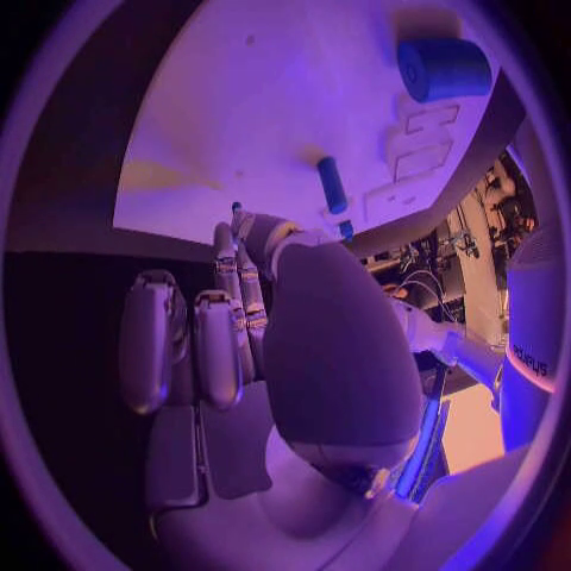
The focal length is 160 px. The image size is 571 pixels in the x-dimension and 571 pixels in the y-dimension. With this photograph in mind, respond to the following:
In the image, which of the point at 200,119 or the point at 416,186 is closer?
the point at 200,119

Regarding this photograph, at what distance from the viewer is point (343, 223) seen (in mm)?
251

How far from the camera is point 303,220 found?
0.237 meters

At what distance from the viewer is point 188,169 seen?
10.2 centimetres

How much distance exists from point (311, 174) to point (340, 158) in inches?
1.26

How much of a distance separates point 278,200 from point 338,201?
0.084 metres

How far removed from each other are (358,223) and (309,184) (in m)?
0.160

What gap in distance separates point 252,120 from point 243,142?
0.017 meters

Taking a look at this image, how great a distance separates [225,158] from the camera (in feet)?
0.350

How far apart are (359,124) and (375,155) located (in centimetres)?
4.5

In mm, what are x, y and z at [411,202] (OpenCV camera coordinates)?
(231, -117, 219)

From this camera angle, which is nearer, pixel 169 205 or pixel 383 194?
pixel 169 205

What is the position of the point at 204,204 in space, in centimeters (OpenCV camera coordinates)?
(-8.1, -6.7, 14.7)

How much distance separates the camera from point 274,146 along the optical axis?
0.109 m

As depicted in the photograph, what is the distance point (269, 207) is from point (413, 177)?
0.198 m

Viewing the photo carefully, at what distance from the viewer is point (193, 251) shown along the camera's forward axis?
0.258 metres

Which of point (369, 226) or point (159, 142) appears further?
point (369, 226)

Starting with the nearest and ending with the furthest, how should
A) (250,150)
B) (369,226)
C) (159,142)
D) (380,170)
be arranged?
(159,142)
(250,150)
(380,170)
(369,226)

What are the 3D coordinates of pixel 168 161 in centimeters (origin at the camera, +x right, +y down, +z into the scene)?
(-8.4, -7.3, 8.7)

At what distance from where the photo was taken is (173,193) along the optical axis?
117 mm

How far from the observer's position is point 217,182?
0.127m

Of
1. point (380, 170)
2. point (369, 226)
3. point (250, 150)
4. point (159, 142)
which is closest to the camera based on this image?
point (159, 142)

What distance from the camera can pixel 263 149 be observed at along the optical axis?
0.108 metres
